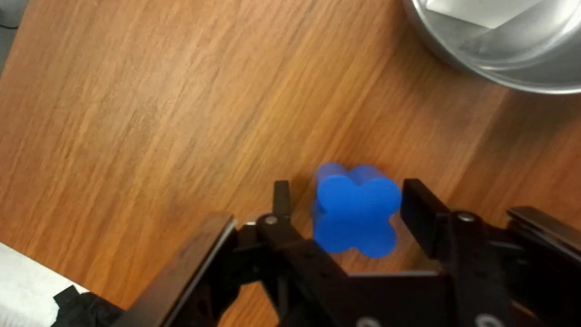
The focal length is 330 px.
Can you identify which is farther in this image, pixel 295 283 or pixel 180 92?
pixel 180 92

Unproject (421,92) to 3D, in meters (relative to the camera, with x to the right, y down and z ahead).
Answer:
(0.073, -0.040, 0.185)

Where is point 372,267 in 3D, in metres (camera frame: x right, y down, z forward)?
(0.050, 0.063, 0.203)

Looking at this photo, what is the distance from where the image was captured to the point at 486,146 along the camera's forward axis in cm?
18.7

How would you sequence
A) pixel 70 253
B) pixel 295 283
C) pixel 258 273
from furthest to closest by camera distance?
pixel 70 253 > pixel 258 273 > pixel 295 283

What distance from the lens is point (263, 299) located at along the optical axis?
8.13 inches

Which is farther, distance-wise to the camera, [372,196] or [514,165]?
[514,165]

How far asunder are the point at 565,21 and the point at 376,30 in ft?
0.32

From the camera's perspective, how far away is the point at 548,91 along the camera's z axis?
0.14 m

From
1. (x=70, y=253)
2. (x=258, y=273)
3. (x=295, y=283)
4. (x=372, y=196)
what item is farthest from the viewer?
(x=70, y=253)

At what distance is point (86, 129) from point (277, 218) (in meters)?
0.14

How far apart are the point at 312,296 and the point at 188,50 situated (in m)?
0.16

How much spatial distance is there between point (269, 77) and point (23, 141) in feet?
0.49

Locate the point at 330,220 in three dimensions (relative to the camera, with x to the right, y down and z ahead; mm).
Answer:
(18, 26, 152)

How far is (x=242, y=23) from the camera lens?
18.5 cm

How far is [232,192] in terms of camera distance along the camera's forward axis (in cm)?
19.7

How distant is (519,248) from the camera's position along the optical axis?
0.11 metres

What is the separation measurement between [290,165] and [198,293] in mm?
114

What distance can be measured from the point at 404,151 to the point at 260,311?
13.1 cm

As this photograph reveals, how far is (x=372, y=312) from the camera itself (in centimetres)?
7.3

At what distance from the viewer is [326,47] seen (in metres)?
0.18

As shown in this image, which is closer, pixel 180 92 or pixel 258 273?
pixel 258 273

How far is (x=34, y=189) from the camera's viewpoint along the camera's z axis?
0.20 meters
